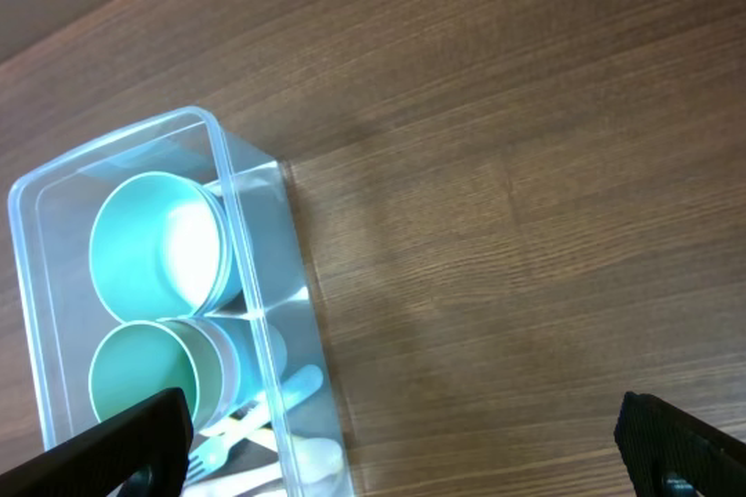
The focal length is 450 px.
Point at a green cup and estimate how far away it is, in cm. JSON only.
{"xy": [154, 356], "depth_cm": 28.7}
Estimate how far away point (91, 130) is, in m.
0.437
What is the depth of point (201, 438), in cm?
37.8
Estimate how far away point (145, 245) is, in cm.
37.3
